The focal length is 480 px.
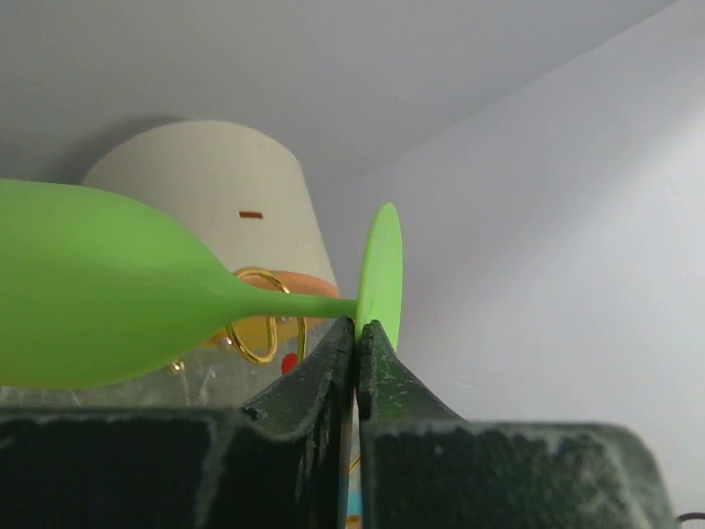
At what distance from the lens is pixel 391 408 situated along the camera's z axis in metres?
0.078

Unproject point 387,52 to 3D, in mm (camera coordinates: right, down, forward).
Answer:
(41, -247, 552)

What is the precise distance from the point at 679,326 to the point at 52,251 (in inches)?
34.49

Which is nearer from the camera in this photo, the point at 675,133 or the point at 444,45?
the point at 444,45

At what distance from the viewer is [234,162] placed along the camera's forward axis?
443 millimetres

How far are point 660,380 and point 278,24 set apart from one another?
78.3 cm

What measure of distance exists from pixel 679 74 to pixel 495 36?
13.74 inches

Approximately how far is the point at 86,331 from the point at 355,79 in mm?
521

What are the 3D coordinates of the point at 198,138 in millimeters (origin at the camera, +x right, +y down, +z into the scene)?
(-139, -115, 442)

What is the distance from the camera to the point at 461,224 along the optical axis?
880 mm

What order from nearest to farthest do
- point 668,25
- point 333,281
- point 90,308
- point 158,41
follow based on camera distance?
point 90,308
point 158,41
point 333,281
point 668,25

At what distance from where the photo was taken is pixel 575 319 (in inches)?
31.75

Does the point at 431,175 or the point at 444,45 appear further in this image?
the point at 431,175

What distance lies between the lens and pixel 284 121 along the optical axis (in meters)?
0.618

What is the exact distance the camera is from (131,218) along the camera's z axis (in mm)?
140

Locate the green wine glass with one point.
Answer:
(56, 287)

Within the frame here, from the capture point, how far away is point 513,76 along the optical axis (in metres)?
0.758

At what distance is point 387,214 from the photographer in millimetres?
163
